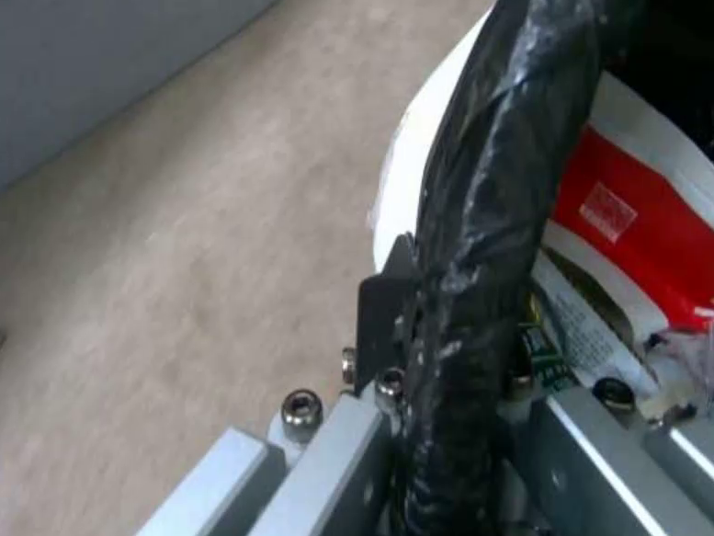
Estimate the distance from the camera to point (135, 262). [m]
Answer:
0.456 m
what depth is point (167, 74) at
[m]
Answer:
0.488 m
Depth estimate for point (213, 370), please. [m]
Answer:
0.413 m
Where along the depth axis is point (232, 260), counting from the camera in m?
Answer:
0.440 m
How far into the scene is point (266, 182), counting from the camera in m?
Answer:
0.459 m
What is the distance between point (366, 106) and point (135, 262), measured point to point in m?
Answer:
0.266 m
